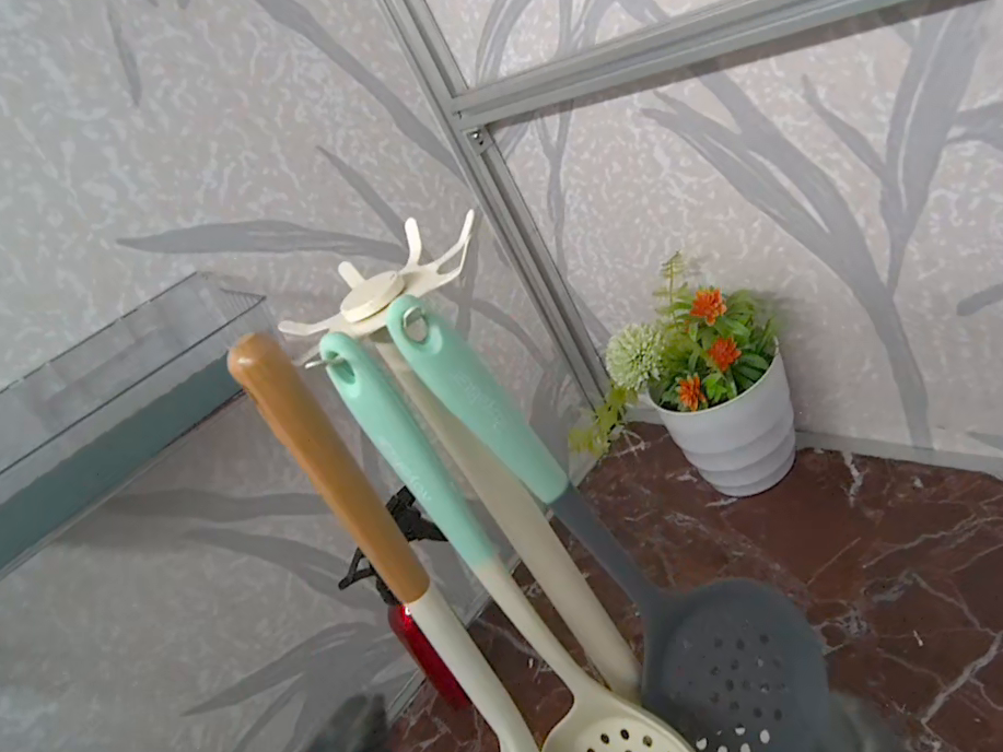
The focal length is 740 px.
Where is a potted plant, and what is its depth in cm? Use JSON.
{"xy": [702, 360], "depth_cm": 65.2}
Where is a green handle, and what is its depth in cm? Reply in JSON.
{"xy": [447, 364], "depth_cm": 27.3}
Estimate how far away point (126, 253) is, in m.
0.598
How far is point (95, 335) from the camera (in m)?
0.582
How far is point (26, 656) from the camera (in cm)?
55.6
